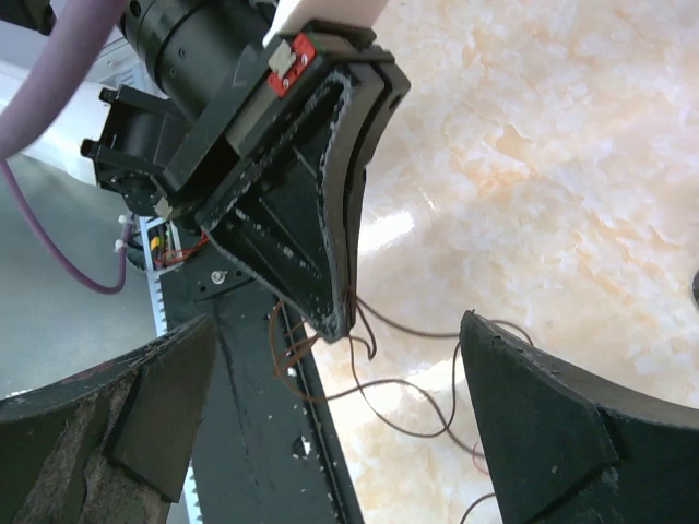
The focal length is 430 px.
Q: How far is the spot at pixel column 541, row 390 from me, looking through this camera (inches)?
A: 3.5 inches.
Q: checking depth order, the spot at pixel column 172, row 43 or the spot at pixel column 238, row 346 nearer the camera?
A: The spot at pixel column 172, row 43.
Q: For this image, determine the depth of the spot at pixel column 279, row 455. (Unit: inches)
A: 14.4 inches.
